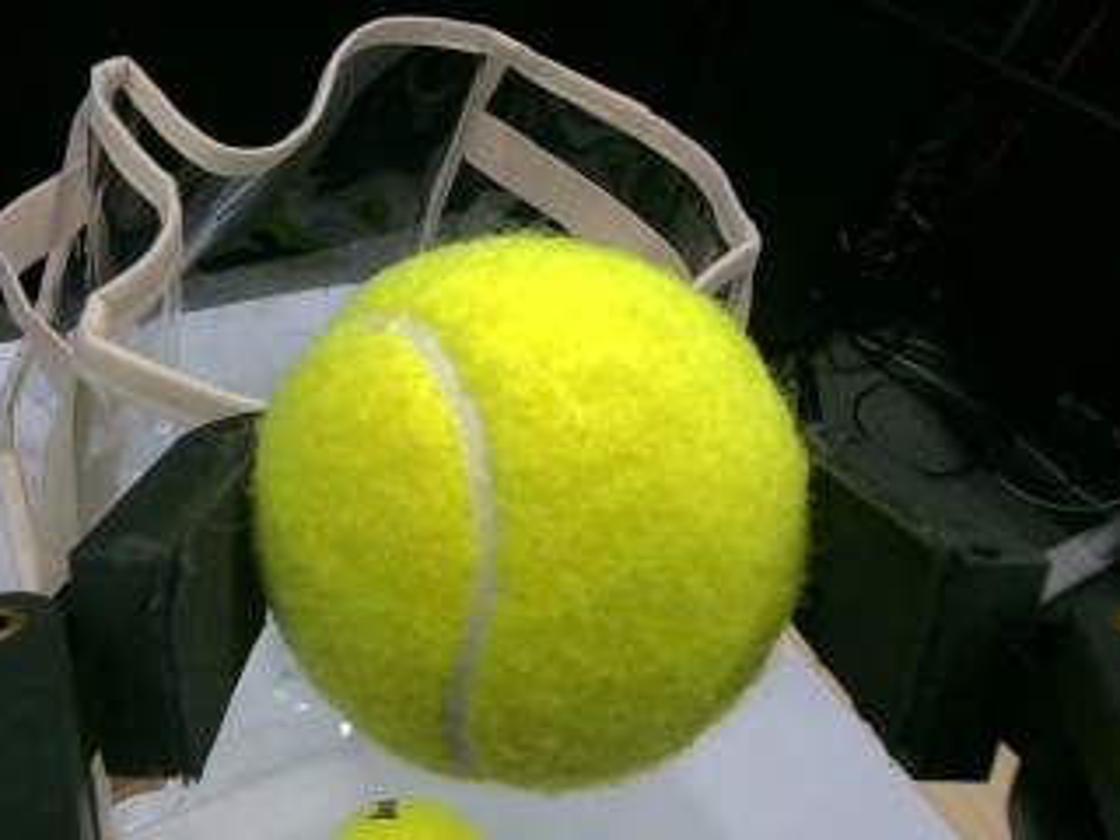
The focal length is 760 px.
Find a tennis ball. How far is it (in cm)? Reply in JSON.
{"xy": [530, 456], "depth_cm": 5.6}
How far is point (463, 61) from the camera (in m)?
0.332
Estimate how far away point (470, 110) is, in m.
0.350
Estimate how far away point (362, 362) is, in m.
0.063
